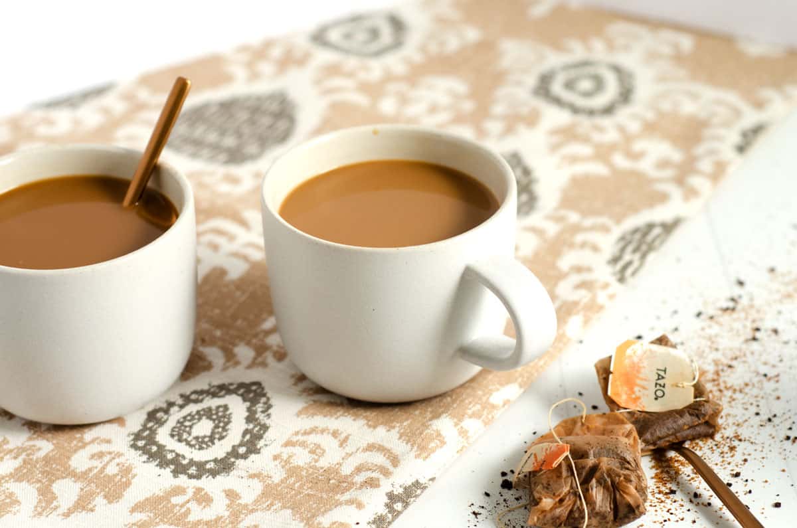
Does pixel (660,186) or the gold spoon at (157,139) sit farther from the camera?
pixel (660,186)

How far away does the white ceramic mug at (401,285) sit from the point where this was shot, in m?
0.47 meters

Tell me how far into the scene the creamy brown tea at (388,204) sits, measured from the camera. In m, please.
0.51 meters

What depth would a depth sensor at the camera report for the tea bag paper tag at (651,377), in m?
0.50 meters

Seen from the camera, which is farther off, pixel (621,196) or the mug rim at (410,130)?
pixel (621,196)

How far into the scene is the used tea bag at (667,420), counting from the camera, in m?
0.49 meters

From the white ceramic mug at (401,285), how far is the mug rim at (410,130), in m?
0.09 meters

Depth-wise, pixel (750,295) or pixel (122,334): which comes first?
pixel (122,334)

